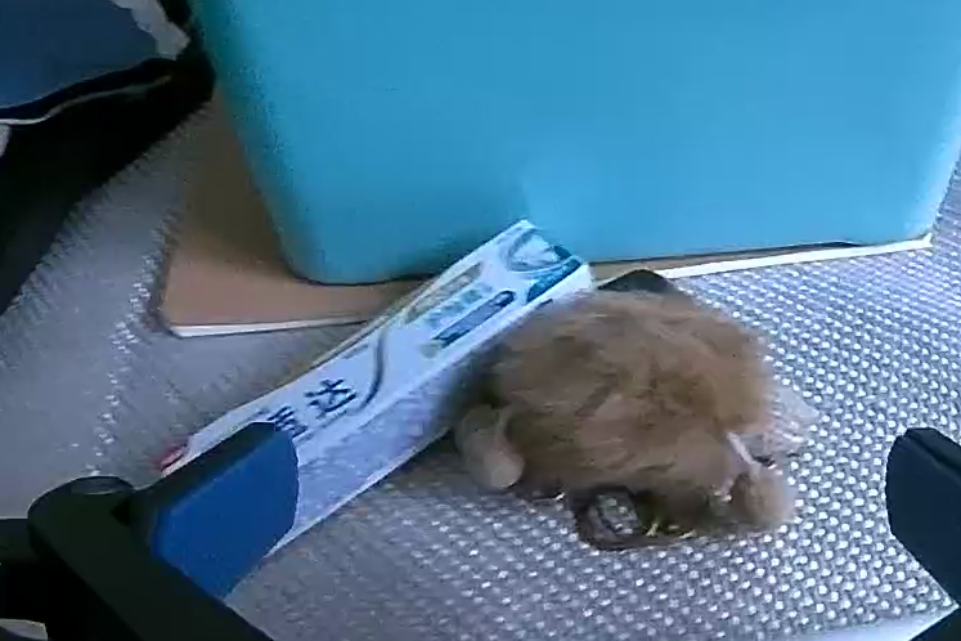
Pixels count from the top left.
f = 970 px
(1) is the brown fuzzy toy located at <631, 415> over 5 centimetres wide
True or false?
Solution: True.
(2) how far apart the blue tub located at <604, 10> and the white box located at <398, 384>
Solution: 10.2 centimetres.
(3) How much distance separates the camera from the white box located at <398, 384>?
Solution: 22.4 centimetres.
